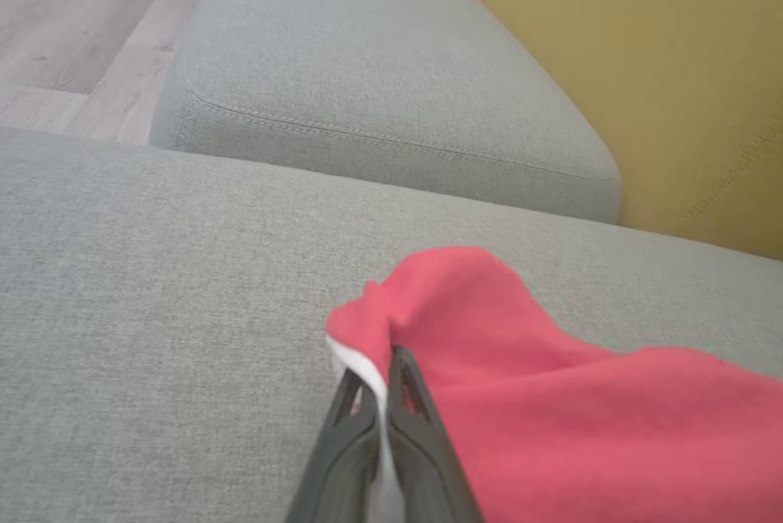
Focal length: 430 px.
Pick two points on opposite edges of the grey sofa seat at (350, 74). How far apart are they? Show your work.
Real size ≈ 51.1 cm
Edge pixels: (180, 45), (580, 113)
Apparent size = √((580 - 180)² + (113 - 45)²) = 406 px
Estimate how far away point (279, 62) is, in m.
0.424
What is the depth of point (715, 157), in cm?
48.0
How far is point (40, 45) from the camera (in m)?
0.990
